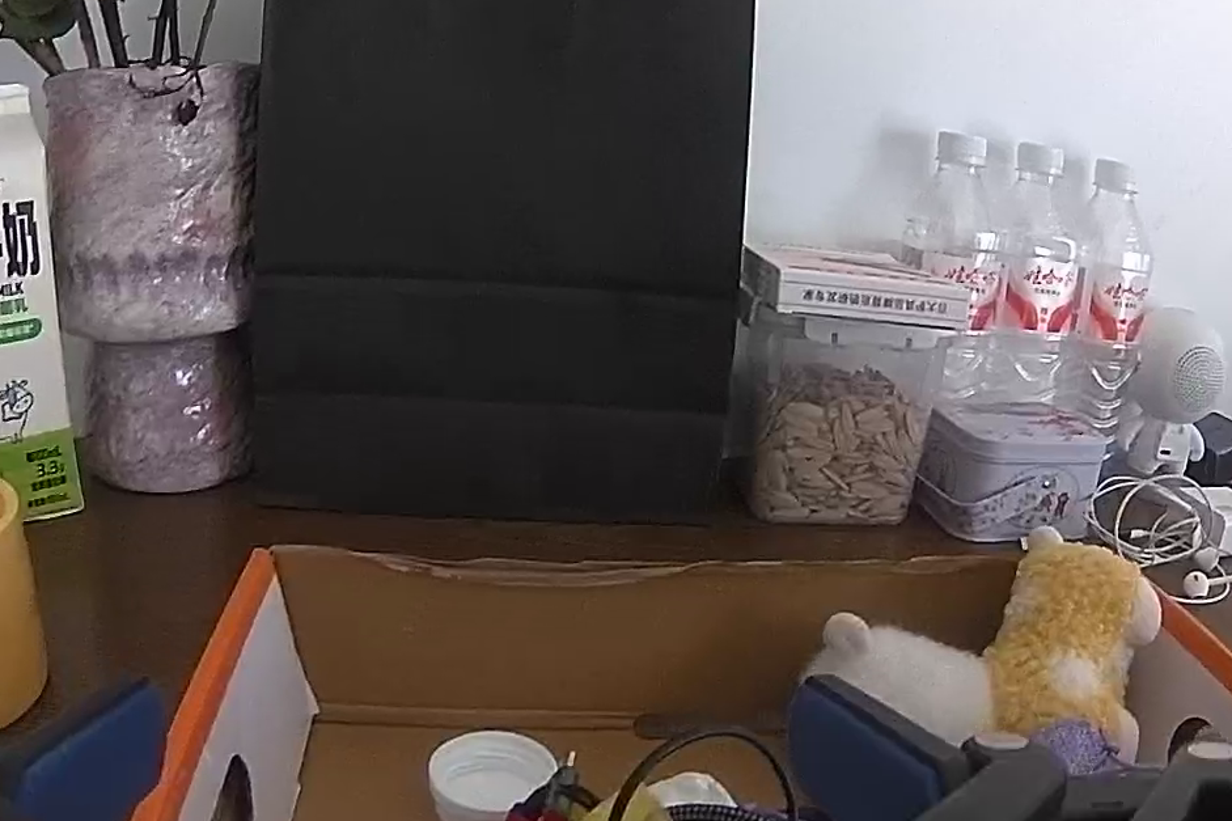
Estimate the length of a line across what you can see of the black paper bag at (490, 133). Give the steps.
Real size ≈ 24.7 cm
Endpoints: (260, 121), (747, 148)
Apparent size = √((747 - 260)² + (148 - 121)²) = 488 px
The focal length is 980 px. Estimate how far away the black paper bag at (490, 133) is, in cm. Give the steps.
Depth = focal length · real size / apparent size = 980 · 24.7 / 488 = 49.6 cm
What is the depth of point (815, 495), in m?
0.520
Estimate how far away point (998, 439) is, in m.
0.495
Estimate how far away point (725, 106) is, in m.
0.455
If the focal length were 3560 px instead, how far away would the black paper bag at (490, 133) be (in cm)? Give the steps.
Depth = focal length · real size / apparent size = 3560 · 24.7 / 488 = 180.2 cm
